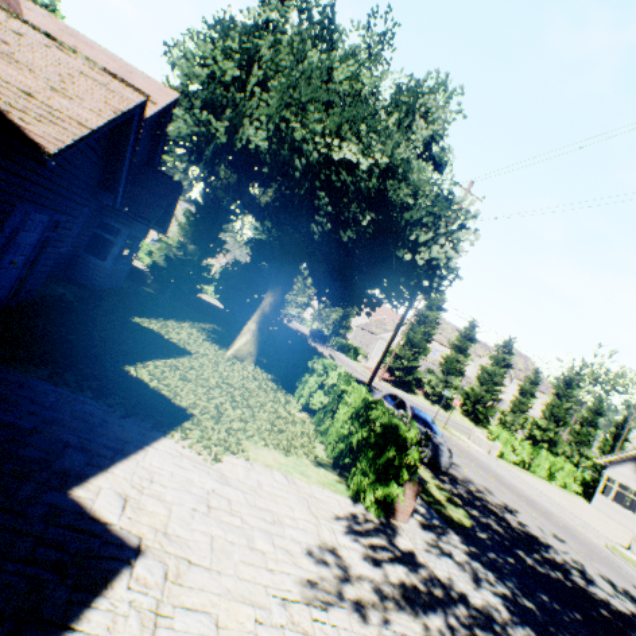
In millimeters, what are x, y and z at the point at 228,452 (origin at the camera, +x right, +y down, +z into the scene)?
(-1556, 2363, 7865)

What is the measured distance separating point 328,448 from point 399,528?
2.69m

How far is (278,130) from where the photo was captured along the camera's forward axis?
10.6m

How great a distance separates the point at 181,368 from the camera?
11716mm

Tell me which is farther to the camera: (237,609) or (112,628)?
(237,609)

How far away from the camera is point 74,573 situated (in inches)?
153

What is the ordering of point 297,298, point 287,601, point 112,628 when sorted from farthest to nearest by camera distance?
point 297,298 > point 287,601 > point 112,628

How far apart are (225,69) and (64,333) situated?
8.65 meters

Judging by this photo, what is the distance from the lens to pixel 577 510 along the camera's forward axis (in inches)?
941

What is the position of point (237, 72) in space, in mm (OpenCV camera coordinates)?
(-2383, -7487, 13130)

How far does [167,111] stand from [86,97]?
9294 millimetres

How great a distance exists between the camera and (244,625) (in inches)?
164

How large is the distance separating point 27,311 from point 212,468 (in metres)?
6.20

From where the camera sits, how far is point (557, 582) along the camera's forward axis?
9.63m

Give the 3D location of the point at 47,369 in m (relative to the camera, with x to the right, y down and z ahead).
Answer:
(-4.53, 0.86, 7.71)

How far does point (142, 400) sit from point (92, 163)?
18.6ft

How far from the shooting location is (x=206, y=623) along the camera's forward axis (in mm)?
4000

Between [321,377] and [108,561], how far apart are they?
9.37 m

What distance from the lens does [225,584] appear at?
15.1 feet

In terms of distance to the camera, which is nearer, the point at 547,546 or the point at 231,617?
the point at 231,617

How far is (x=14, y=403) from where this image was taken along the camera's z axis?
6.12 metres

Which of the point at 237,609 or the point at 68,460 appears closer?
the point at 237,609

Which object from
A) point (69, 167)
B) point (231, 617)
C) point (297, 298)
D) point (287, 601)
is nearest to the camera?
point (231, 617)
